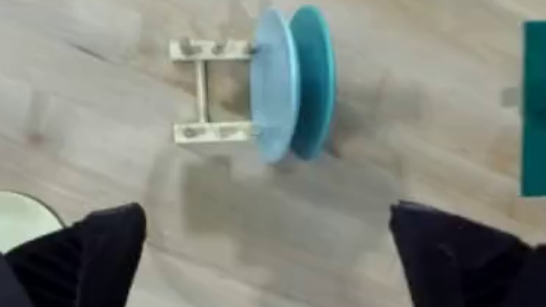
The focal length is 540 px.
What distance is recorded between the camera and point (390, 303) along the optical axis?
1.638ft

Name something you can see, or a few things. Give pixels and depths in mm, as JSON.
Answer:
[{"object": "blue plate", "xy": [270, 84], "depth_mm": 412}, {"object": "rack", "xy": [204, 90], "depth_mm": 457}]

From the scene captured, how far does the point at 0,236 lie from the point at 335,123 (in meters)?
0.303

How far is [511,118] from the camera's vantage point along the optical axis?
0.504 m

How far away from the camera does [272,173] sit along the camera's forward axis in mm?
478

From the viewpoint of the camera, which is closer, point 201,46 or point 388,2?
point 201,46

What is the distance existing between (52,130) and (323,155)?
234 mm

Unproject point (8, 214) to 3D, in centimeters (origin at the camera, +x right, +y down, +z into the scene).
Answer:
(-22.2, 5.2, 44.7)

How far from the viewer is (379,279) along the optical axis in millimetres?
497

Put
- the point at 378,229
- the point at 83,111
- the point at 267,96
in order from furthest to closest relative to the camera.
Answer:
the point at 378,229 → the point at 83,111 → the point at 267,96

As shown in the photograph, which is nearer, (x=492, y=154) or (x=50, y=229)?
(x=50, y=229)

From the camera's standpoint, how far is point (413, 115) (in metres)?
0.492

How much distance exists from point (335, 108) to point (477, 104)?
0.132 metres

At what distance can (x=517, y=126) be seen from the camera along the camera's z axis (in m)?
0.505

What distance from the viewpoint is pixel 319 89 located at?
375mm

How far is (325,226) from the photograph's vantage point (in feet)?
1.599

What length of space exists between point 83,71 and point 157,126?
0.075 metres

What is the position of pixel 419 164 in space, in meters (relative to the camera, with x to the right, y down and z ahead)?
(0.134, 0.010, 0.496)
